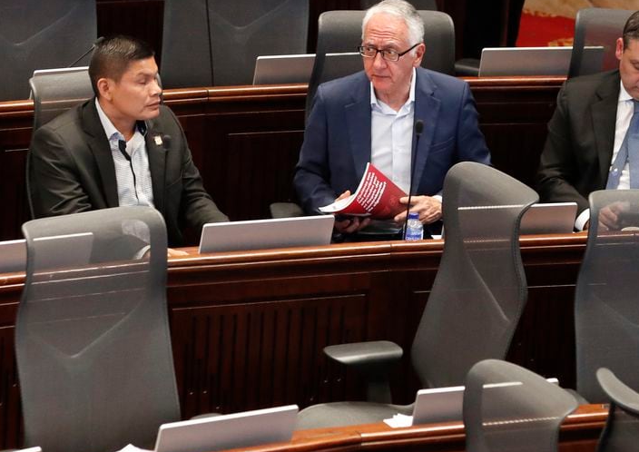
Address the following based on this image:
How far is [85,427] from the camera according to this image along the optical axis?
23.9 ft

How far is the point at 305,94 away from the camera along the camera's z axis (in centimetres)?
987

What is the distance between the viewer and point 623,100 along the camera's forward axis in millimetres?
9379

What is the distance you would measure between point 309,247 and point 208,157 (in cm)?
180

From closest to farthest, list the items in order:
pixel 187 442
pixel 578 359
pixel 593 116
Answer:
pixel 187 442 < pixel 578 359 < pixel 593 116

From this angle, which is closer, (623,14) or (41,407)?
(41,407)

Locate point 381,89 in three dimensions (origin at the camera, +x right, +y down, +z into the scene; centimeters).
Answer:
(16, -35, 904)

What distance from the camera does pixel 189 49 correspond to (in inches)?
401

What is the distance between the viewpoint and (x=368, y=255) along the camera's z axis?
26.6 ft

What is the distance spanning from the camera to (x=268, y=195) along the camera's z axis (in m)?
9.98

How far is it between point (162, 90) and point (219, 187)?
438mm

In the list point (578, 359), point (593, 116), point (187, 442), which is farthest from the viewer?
point (593, 116)

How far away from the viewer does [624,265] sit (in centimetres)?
781

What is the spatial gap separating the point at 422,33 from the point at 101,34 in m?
2.16

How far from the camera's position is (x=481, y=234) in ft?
25.1

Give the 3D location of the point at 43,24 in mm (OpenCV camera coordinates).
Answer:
(-781, -571, 9845)

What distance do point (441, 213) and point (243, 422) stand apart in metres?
1.99

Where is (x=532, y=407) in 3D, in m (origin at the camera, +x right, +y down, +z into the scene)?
(0.38, 0.32, 6.19)

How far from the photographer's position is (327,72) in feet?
31.0

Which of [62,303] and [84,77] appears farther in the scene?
[84,77]

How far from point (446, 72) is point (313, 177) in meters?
0.75

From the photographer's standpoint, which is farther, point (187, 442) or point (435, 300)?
point (435, 300)

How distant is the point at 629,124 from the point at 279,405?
1.66 metres
